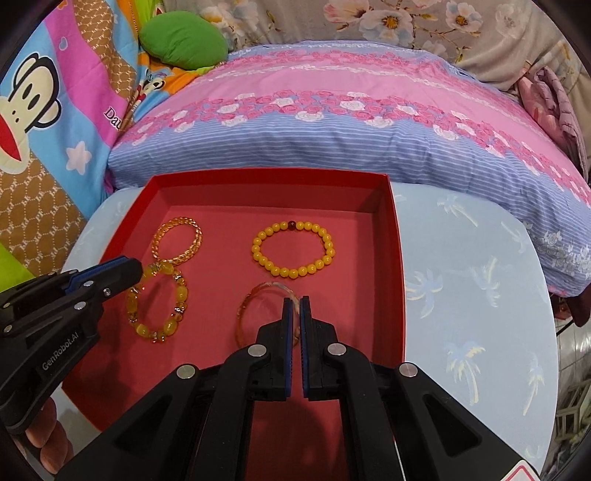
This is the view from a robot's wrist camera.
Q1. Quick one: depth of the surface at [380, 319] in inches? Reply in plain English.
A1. Maybe 5.8 in.

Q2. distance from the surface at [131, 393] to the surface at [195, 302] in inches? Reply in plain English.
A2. Estimated: 4.3 in.

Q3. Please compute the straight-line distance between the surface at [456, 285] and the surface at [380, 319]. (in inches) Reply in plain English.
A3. I'd say 3.2 in.

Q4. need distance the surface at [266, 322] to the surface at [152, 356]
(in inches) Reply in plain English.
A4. Roughly 4.2 in in a straight line.

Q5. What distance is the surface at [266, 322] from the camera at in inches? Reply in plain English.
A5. Somewhere near 6.5 in.

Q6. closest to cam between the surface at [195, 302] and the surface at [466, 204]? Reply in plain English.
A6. Pretty sure it's the surface at [195, 302].

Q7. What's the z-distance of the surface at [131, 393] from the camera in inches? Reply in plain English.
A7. Roughly 5.1 in.

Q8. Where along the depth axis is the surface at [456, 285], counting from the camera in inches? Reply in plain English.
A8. That's 6.3 in.

